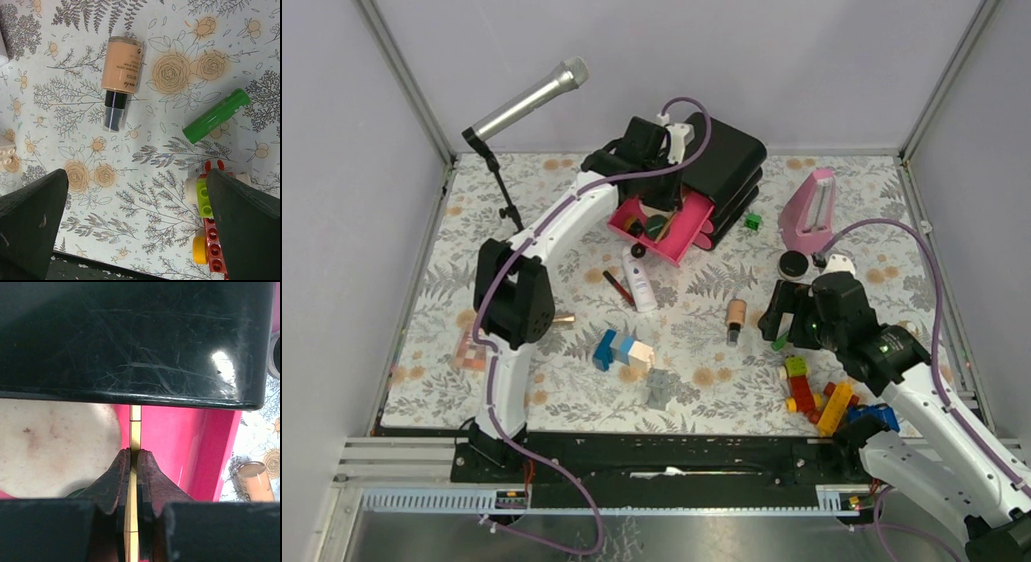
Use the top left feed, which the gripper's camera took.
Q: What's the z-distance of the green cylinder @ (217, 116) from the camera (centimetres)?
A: Roughly 24 centimetres.
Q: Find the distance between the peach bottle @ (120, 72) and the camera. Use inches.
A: Close to 10 inches.
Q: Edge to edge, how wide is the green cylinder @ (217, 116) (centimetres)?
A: It measures about 2 centimetres.
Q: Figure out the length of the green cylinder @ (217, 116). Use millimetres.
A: About 68 millimetres, I think.
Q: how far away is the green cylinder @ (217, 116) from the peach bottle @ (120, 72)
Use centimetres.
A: Just about 10 centimetres.
